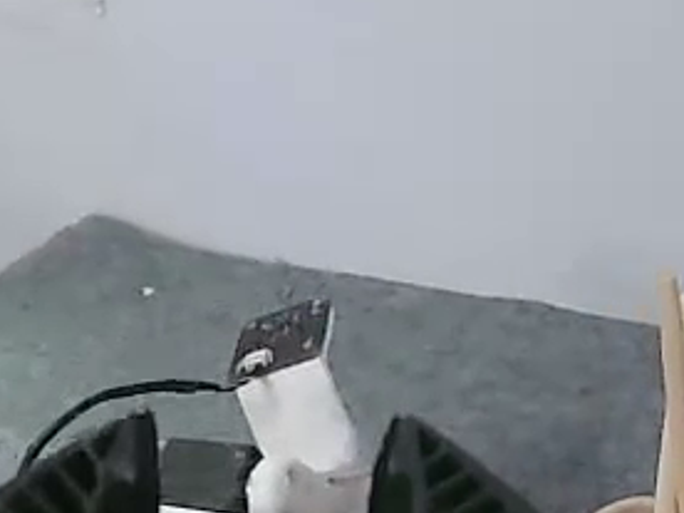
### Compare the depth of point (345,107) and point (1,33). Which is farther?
point (1,33)

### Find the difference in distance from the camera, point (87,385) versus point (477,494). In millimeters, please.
543

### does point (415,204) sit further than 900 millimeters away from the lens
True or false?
false

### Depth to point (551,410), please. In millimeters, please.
553

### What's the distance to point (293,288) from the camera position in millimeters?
676

